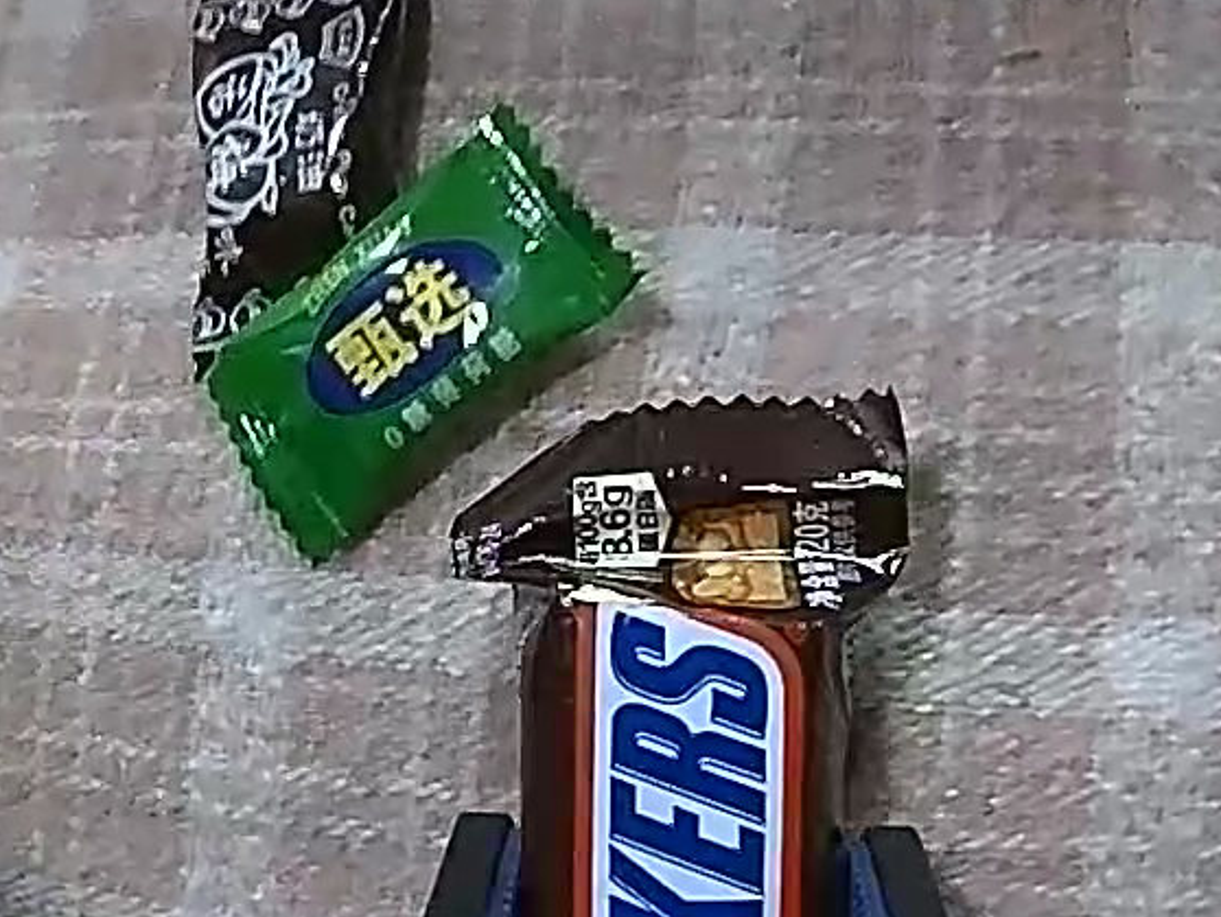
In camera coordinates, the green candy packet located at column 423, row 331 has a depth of 134 mm.
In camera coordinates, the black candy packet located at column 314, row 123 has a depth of 140 mm.
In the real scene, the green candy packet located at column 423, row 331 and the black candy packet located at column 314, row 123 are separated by 29 mm, point to point.
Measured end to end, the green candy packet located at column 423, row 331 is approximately 46 mm.
